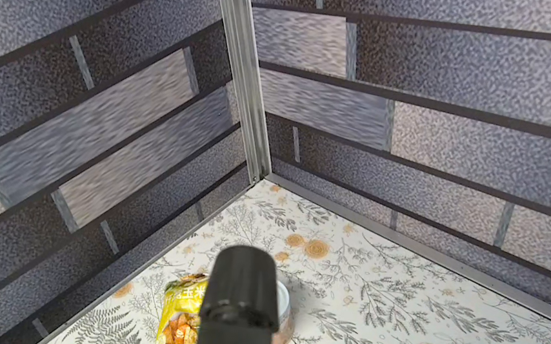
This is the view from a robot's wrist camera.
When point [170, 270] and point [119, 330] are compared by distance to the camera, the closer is point [119, 330].
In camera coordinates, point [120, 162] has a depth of 68 cm.
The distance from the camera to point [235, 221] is 78 cm.
